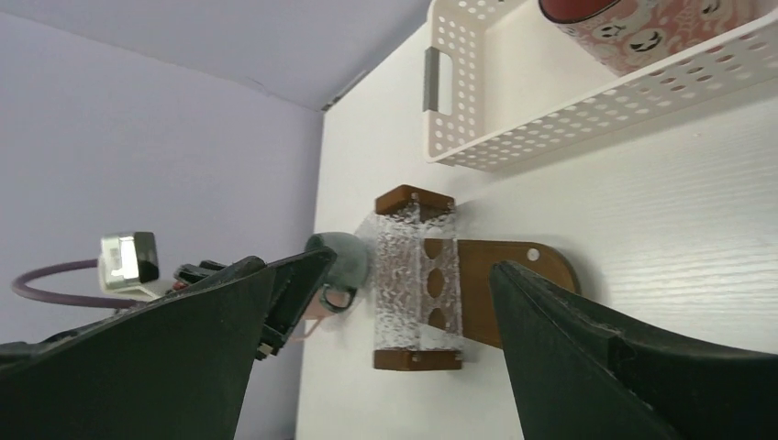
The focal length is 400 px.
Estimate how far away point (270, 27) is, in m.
0.70
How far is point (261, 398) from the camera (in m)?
0.80
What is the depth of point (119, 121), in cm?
73.8
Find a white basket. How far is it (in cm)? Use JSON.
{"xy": [519, 69], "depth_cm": 43.6}
